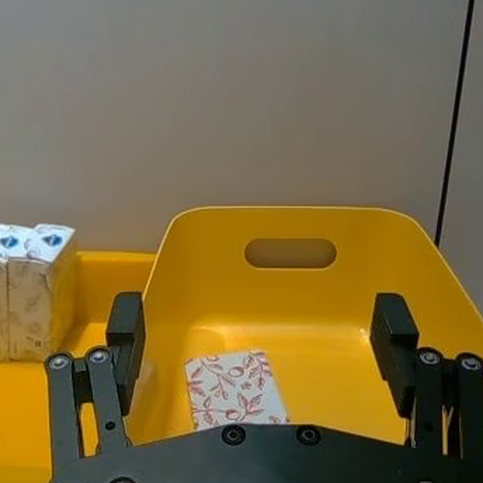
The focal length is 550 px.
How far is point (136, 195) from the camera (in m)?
0.487
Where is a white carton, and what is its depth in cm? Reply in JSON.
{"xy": [41, 274], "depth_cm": 42.5}
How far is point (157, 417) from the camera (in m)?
0.375
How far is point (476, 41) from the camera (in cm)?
41.5
